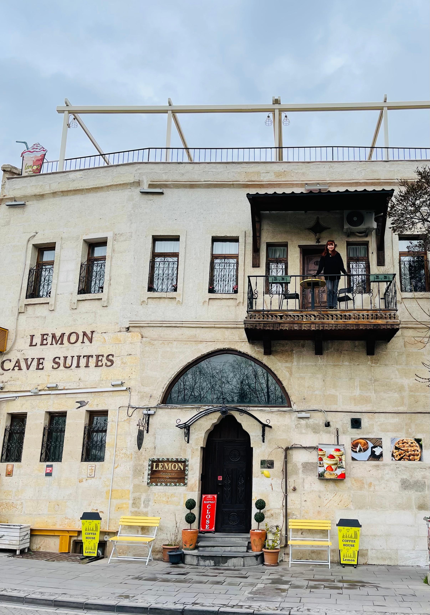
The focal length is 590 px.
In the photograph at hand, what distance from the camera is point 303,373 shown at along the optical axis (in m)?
14.7

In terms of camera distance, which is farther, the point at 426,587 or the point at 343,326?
the point at 343,326

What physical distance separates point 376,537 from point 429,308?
5592 mm

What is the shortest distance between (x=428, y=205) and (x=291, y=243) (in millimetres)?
4346

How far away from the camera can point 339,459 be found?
1388 centimetres

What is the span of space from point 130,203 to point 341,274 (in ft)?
20.5

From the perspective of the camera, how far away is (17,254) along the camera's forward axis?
17.2 m

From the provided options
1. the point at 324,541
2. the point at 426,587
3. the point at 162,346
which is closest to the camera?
the point at 426,587

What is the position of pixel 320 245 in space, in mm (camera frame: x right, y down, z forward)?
(2772, -1633, 15695)

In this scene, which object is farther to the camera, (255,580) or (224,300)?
(224,300)

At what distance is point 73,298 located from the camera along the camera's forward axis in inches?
639

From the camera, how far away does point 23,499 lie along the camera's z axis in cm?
1510

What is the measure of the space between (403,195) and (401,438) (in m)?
5.63

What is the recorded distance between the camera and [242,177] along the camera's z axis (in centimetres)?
1639

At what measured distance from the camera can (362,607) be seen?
9258 millimetres

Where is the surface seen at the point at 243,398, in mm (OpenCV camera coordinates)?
(711, 2284, 14906)

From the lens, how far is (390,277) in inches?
562

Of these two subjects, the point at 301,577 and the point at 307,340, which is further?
the point at 307,340

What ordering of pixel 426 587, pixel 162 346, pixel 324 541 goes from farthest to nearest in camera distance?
pixel 162 346, pixel 324 541, pixel 426 587

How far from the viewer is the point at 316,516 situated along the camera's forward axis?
13.7 meters

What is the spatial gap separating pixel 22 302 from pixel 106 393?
149 inches

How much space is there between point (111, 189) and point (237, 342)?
577 centimetres

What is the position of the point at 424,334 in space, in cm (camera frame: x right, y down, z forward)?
(514, 67, 1455)
